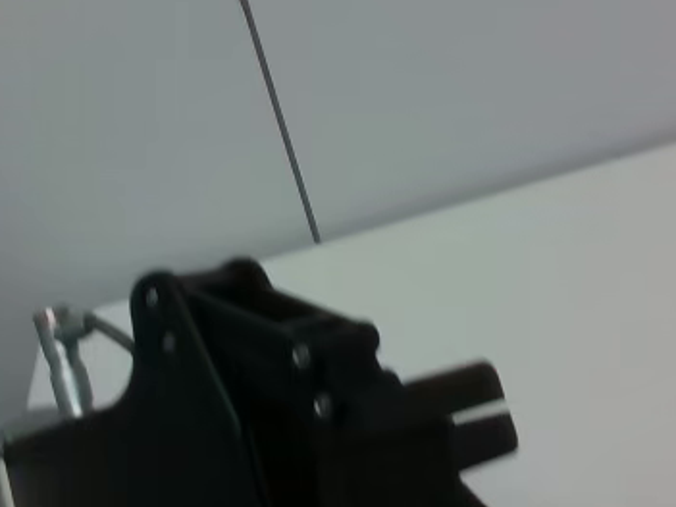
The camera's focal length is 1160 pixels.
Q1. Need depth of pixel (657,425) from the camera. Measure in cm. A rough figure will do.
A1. It's 53 centimeters away.

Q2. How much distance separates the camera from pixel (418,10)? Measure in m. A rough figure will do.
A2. 0.72 meters.

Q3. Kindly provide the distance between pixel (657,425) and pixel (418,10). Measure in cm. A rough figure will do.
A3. It comes to 31 centimeters.

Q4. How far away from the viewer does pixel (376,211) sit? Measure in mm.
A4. Somewhere near 786 millimeters.

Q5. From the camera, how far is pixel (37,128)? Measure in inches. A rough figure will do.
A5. 29 inches from the camera.

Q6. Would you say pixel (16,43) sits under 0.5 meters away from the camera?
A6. no

